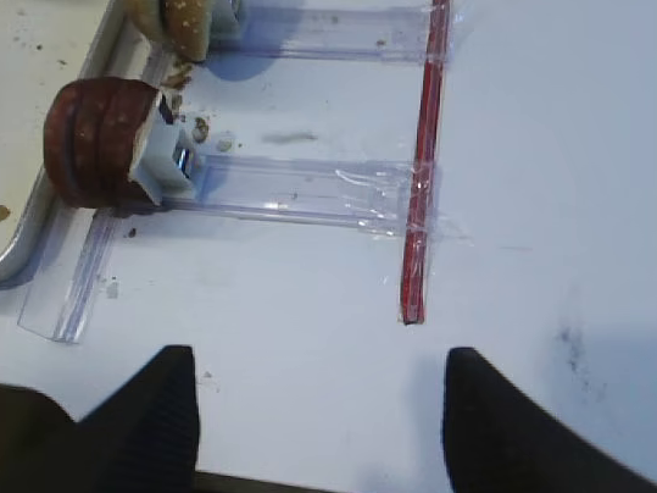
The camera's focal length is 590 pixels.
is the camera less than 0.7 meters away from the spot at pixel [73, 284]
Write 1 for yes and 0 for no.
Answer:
1
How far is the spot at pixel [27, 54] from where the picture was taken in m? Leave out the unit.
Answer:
0.371
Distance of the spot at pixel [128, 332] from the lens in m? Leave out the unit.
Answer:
0.294
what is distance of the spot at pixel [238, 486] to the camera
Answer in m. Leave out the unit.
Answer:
0.265
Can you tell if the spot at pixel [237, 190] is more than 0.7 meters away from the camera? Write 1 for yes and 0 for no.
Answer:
0
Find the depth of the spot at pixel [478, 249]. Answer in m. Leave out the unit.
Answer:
0.290
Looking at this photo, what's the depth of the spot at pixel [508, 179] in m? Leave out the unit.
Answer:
0.303
